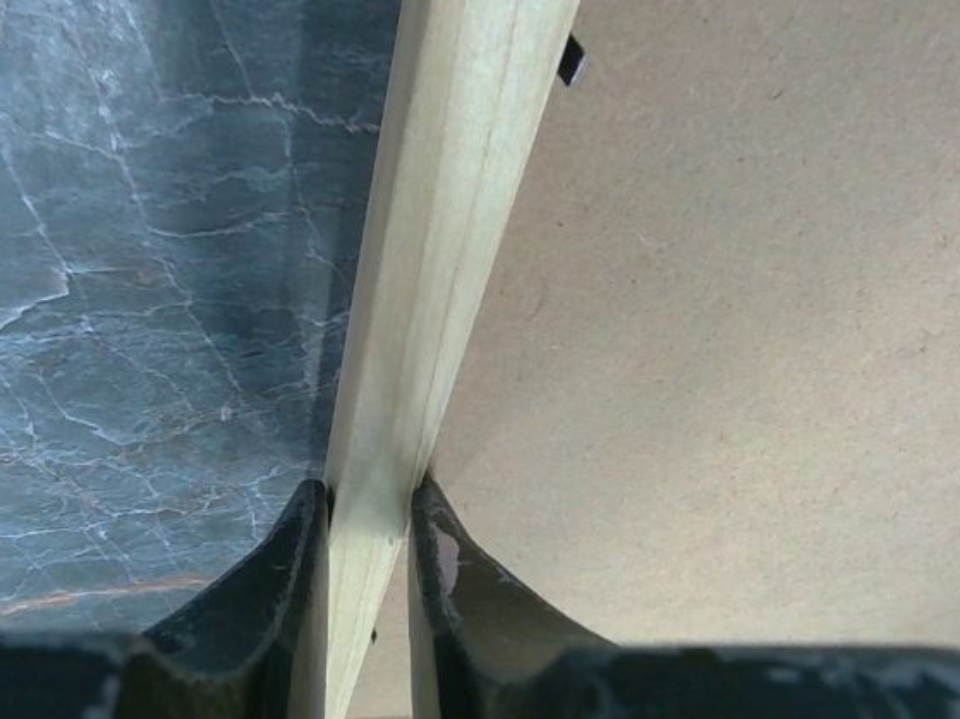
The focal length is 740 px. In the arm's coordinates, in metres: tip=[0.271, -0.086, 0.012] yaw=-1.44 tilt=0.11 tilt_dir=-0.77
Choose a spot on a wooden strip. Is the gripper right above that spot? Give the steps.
Wooden strip: pixel (481, 33)
Where the gripper would land: (369, 492)
Offset right in the picture ≈ 0.014 m
Offset up in the picture ≈ 0.089 m
Picture right, in the arm's axes = (cos(yaw), sin(yaw)) = (cos(-1.44), sin(-1.44)) = (0.130, -0.991)
Picture up, in the arm's axes = (-sin(yaw), cos(yaw)) = (0.991, 0.130)
Move = offset right × picture right + offset up × picture up = 0.014 × (0.130, -0.991) + 0.089 × (0.991, 0.130) = (0.090, -0.002) m
New position = tip + move = (0.271, -0.086) + (0.090, -0.002) = (0.361, -0.088) m
Length of the move = √(0.090² + (-0.002)²) = 0.090 m
Lined up (within 0.02 m)? 0.090 ≥ 0.02, so no
